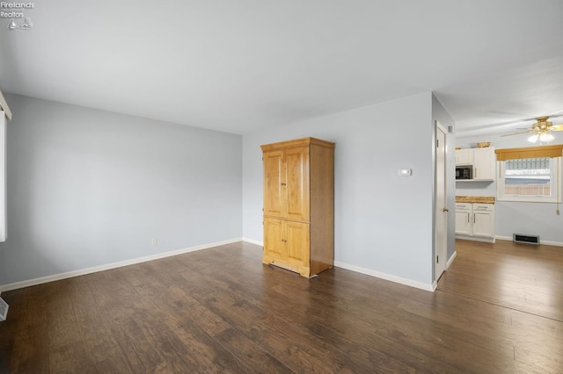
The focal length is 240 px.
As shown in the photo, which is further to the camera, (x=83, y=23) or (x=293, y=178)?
(x=293, y=178)

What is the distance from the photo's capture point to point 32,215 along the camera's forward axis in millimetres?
3305

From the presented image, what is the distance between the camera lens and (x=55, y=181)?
3484mm

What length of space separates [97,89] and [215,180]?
8.85 ft

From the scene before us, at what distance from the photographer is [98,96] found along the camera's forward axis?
3281 mm

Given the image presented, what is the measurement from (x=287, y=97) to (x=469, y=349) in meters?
3.33

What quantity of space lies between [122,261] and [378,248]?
4.18 metres

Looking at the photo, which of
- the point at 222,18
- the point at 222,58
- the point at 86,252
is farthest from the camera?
the point at 86,252

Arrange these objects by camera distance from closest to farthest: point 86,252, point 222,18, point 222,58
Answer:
point 222,18 → point 222,58 → point 86,252

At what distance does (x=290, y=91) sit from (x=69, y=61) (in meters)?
2.36

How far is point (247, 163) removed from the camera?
5.77 m

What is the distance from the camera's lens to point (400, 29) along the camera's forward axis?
188 centimetres

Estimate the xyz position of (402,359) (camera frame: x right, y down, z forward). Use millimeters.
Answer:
(958, 1369, 1910)

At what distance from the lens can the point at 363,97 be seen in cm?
340

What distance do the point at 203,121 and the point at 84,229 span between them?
8.63ft

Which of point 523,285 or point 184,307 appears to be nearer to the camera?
point 184,307

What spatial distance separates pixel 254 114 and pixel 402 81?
234cm

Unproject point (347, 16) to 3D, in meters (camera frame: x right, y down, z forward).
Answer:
(0.47, -1.23, 1.74)

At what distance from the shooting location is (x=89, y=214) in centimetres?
375

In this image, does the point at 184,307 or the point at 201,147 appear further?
the point at 201,147

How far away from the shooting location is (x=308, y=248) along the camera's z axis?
3.64 m

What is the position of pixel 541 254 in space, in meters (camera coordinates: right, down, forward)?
(5.05, 1.31, 4.68)

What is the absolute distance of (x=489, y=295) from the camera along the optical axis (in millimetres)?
2988
